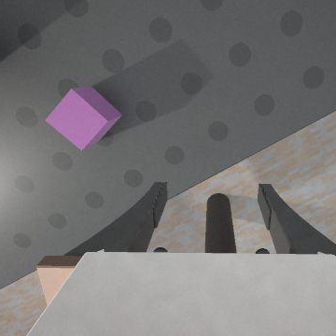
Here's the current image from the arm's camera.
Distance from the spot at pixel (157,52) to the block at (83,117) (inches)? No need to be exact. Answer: 4
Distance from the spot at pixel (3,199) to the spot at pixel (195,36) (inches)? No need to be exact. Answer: 12
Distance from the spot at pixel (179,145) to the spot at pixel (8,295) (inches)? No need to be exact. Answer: 53
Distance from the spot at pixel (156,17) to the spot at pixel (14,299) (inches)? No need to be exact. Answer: 56
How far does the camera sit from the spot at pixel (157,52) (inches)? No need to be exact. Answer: 11
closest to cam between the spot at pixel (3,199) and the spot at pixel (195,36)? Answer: spot at pixel (195,36)
